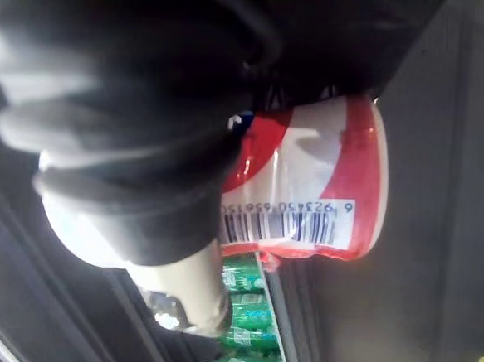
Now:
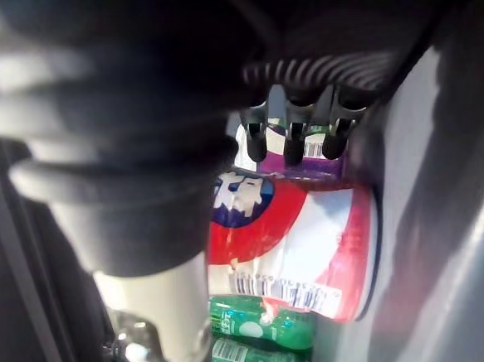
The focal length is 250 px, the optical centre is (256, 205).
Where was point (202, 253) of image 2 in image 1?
on the gripper
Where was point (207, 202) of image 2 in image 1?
on the gripper
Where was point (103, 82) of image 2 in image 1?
on the gripper
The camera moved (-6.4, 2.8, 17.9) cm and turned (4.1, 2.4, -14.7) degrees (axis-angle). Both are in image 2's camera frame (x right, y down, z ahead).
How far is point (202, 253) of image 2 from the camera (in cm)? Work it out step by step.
In image 1: it moves with the camera, so can't triangulate
Estimated depth ~ 7.0 cm
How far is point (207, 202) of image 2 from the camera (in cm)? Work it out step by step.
In image 1: it moves with the camera, so can't triangulate
Estimated depth ~ 6.1 cm
